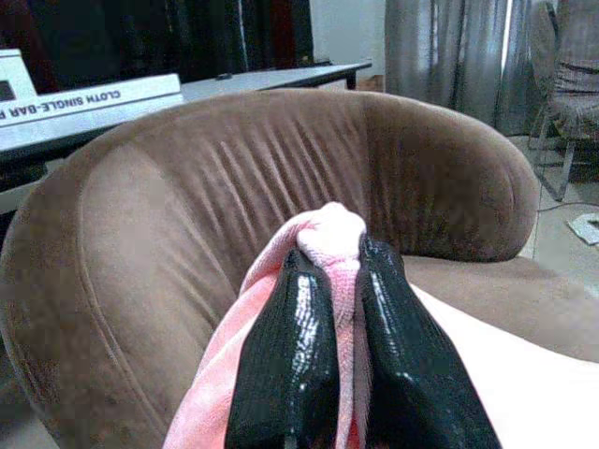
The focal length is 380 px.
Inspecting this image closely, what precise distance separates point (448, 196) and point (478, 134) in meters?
0.128

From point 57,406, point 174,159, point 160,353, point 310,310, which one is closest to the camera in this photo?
point 310,310

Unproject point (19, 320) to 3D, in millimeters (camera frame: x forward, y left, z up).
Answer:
(365, 273, -93)

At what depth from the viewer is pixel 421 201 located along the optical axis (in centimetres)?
74.7

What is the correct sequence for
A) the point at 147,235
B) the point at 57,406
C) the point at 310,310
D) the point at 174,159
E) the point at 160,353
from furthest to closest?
the point at 174,159, the point at 147,235, the point at 160,353, the point at 57,406, the point at 310,310

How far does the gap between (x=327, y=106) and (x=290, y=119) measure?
0.087 metres

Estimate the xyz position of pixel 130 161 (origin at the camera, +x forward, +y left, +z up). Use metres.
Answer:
(0.557, 0.252, 0.092)

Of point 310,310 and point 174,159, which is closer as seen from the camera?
point 310,310

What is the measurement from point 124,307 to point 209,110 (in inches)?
16.10

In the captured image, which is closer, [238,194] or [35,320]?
[35,320]

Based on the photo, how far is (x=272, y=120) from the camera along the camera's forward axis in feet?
2.388

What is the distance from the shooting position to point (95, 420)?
0.364 m

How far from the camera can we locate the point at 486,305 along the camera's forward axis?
58.8 centimetres

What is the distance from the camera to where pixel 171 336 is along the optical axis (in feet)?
1.465

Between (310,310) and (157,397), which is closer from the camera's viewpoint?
(310,310)

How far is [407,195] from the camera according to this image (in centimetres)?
75.5

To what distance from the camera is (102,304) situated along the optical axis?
0.391 meters

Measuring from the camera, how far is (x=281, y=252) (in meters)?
0.106

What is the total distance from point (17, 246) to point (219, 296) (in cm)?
27.1

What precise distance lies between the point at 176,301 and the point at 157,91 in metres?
0.778

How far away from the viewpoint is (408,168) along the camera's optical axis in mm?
746

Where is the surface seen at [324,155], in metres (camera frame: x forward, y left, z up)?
(0.748, -0.043, 0.133)

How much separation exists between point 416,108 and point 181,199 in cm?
49.1
